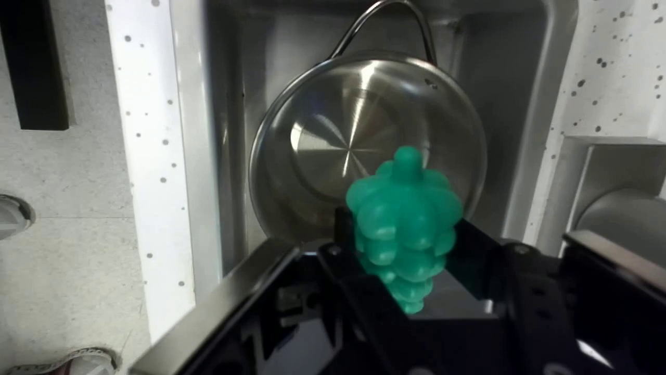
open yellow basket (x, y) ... can't see any open yellow basket
